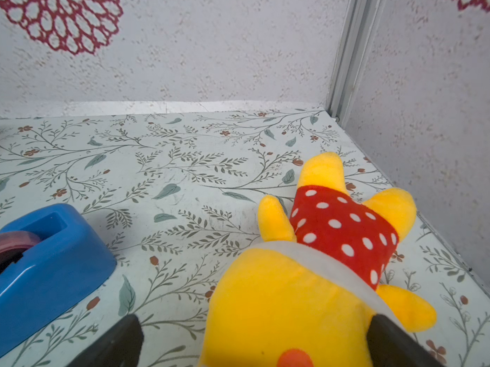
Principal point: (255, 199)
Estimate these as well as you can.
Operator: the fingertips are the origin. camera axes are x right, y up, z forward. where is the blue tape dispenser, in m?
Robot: -0.137, 0.011, 0.058
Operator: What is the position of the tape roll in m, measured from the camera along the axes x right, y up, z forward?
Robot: -0.161, -0.032, 0.148
